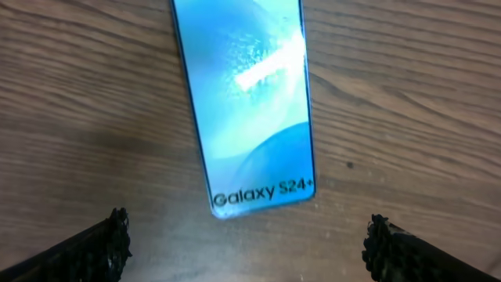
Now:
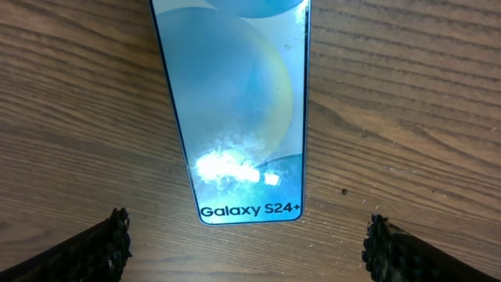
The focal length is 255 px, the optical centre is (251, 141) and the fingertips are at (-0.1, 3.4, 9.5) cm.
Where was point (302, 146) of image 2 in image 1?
[308, 113]
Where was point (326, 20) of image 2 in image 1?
[313, 1]
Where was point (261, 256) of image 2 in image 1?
[277, 258]
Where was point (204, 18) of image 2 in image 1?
out of view
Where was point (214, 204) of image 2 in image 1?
[228, 190]
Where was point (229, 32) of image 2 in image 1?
[236, 8]
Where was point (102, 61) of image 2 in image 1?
[118, 44]
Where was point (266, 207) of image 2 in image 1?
[280, 187]
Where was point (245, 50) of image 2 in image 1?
[249, 23]
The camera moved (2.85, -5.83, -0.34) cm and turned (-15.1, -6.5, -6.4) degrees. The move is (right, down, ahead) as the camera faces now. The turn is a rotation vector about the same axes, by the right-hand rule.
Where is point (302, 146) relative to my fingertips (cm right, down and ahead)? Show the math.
Same point in image 1: (308, 113)
Lens distortion: small
Without the rotation = (308, 113) rotated by (15.1, 6.5, 6.4) degrees = (351, 48)
Parallax in y = 48 - 146 = -98 px
Pixels from centre = 48 - 141 = -93 px
Depth = (focal length × move down - pixels from centre × move ahead) / parallax = (255 × (-5.83) - (-93) × (-0.34)) / (-98) = (-1486.65 - 31.62) / (-98) = -1518.27 / (-98) = 15.5 cm
Right of the camera = (x - centre x) × depth / focal length = (302 - 251) × 15.5 / 255 = 3.1 cm
Down from the camera = (y - centre y) × depth / focal length = (146 - 141) × 15.5 / 255 = 0.3 cm
From the fingertips = (right, down, depth) - fingertips = (3.1, 0.3, 15.5) - (-0.1, 3.4, 9.5) = (3.2, -3.1, 6.0) cm
Would the fingertips close on that exact spot? no
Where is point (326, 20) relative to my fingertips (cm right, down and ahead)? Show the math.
Same point in image 1: (313, 1)
Lens distortion: small
Without the rotation = (313, 1) rotated by (15.1, 6.5, 6.4) degrees = (386, -101)
Parallax in y = -101 - 20 = -121 px
Pixels from centre = -101 - 141 = -242 px
Depth = (focal length × move down - pixels from centre × move ahead) / parallax = (255 × (-5.83) - (-242) × (-0.34)) / (-121) = (-1486.65 - 82.28) / (-121) = -1568.93 / (-121) = 13.0 cm
Right of the camera = (x - centre x) × depth / focal length = (326 - 251) × 13.0 / 255 = 3.8 cm
Down from the camera = (y - centre y) × depth / focal length = (20 - 141) × 13.0 / 255 = -6.2 cm
From the fingertips = (right, down, depth) - fingertips = (3.8, -6.2, 13.0) - (-0.1, 3.4, 9.5) = (3.9, -9.6, 3.5) cm
Would the fingertips close on that exact spot? no
